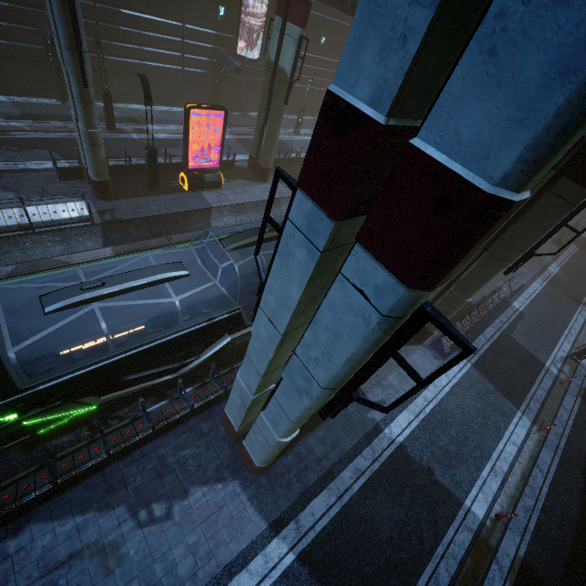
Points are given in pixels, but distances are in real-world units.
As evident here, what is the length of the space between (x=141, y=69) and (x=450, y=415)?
104ft

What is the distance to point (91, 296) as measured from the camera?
7.06 m

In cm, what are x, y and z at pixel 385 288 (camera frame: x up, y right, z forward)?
(5, 103, 325)

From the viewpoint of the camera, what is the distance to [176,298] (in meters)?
7.96

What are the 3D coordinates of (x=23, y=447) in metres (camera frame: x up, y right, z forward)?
(-4.78, -8.35, 9.08)

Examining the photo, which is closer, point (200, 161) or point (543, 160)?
point (543, 160)

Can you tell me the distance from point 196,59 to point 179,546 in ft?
105

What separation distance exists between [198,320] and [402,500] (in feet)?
30.9

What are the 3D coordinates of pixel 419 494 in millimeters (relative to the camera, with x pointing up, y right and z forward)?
(-7278, 4572, 10562)

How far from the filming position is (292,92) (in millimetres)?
32375

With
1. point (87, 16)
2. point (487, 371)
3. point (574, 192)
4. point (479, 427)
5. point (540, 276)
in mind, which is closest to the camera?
point (574, 192)

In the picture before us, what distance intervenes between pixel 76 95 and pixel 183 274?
10.5 meters

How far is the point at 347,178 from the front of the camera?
3.16 meters

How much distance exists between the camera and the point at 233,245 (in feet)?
29.3

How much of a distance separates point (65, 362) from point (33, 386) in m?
1.18

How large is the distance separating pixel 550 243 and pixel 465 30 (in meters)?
39.1

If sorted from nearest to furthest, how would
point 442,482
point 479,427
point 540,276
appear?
1. point 442,482
2. point 479,427
3. point 540,276

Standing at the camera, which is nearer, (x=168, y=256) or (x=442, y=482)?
(x=442, y=482)

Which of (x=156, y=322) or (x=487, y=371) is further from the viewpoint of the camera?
(x=487, y=371)

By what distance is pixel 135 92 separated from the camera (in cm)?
2406

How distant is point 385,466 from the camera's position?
10.9 m

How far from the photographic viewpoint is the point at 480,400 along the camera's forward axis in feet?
46.8

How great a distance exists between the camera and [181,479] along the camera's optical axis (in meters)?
8.88
